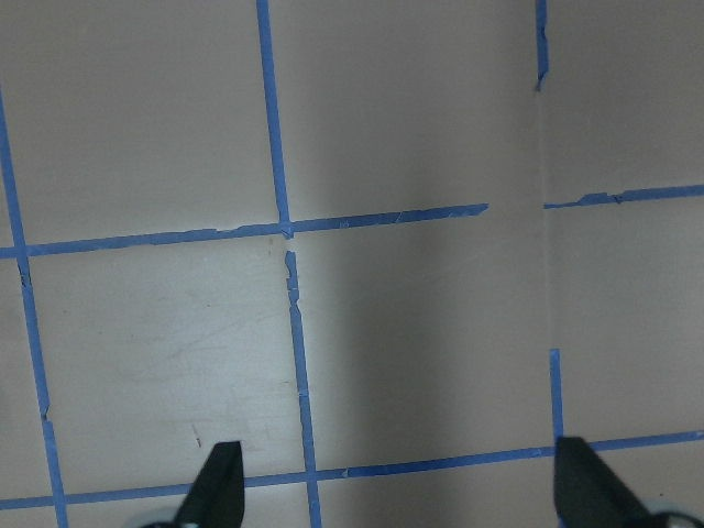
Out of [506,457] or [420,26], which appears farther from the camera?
[506,457]

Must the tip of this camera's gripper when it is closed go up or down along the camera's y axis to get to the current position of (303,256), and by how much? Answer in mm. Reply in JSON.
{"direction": "up", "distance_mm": 66}

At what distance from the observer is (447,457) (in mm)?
493

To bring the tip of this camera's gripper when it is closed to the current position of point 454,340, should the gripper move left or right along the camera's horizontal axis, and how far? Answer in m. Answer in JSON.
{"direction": "right", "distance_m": 0.082}

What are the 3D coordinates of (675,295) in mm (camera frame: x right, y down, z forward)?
(305, 28, 484)

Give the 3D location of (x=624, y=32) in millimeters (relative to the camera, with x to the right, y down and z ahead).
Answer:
(242, -210, 457)

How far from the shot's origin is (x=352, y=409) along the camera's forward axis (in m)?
0.48

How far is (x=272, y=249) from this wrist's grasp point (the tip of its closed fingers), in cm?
32.7

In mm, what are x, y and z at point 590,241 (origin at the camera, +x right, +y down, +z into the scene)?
(219, -23, 476)

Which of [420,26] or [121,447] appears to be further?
[121,447]

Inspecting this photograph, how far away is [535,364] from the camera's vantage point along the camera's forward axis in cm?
48.6

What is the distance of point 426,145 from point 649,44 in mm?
221

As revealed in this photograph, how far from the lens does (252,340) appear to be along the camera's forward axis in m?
0.47

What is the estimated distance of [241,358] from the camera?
18.75 inches

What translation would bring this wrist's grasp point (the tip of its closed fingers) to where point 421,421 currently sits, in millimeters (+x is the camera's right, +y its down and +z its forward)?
(52, 92, 328)

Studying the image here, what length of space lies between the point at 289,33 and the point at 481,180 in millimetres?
215

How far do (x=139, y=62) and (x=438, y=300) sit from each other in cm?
34.2

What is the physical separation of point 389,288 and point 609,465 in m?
0.28

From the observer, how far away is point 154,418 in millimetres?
480

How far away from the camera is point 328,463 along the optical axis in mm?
489

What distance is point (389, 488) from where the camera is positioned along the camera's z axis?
19.46 inches

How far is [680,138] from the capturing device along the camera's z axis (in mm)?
468

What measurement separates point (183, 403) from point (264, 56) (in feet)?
1.07

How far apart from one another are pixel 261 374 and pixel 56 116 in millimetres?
294
